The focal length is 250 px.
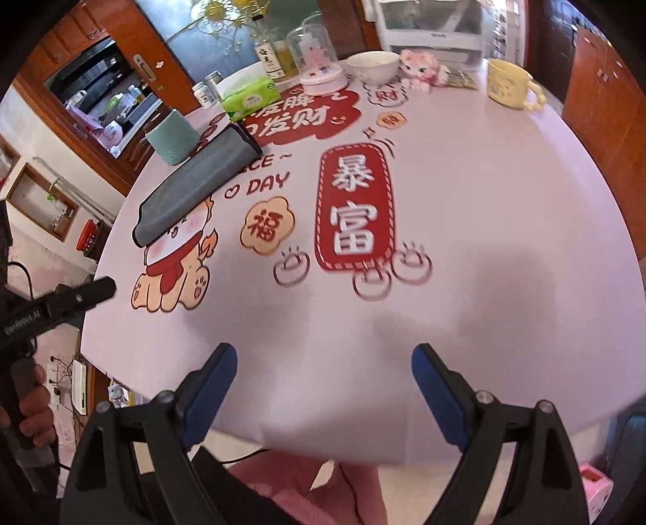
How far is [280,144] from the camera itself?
1.270 ft

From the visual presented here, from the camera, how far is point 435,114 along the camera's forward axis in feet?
1.061

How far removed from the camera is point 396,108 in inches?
13.85

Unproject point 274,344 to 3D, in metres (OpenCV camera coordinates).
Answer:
(-0.053, 0.071, 0.252)

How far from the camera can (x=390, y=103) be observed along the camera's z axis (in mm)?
362

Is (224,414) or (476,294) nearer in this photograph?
(476,294)

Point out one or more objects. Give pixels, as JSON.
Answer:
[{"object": "yellow mug", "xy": [510, 82]}]

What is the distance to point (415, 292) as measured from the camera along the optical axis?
232 millimetres

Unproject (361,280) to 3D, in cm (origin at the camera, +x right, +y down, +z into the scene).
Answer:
(3.8, 0.3, 25.3)

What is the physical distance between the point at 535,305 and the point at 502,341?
2.33 inches

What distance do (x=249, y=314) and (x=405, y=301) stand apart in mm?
172

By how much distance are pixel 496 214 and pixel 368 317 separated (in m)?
0.197

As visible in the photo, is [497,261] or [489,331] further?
[497,261]

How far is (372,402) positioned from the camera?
0.672ft

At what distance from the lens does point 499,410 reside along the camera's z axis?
60 mm

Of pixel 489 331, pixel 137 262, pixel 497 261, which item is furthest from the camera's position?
pixel 137 262

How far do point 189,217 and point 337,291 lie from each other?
0.305m

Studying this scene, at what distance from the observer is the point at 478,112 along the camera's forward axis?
0.997 ft
